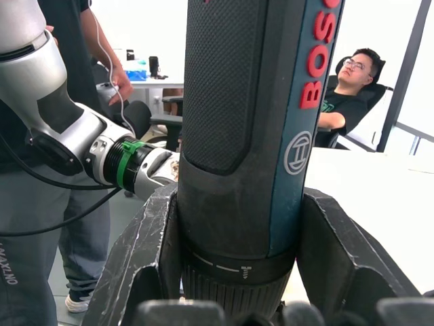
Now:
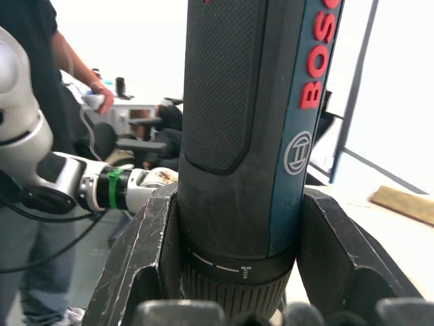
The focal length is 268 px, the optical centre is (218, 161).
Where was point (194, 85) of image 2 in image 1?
on the gripper
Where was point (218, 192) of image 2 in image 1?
on the gripper
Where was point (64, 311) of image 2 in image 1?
hidden
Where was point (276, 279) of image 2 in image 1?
on the gripper
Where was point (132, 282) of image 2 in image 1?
on the gripper
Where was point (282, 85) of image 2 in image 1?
on the gripper
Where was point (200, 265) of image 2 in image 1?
on the gripper
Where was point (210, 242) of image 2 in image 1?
on the gripper
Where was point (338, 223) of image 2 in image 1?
on the gripper
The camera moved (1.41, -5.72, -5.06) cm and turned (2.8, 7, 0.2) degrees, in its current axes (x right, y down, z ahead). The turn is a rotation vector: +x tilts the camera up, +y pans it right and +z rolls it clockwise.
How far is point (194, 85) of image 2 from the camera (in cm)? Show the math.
Match in image 1: it moves with the camera, so can't triangulate
Estimated depth ≈ 6.4 cm
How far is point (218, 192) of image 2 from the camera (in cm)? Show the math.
Match in image 1: it moves with the camera, so can't triangulate
Estimated depth ≈ 6.7 cm
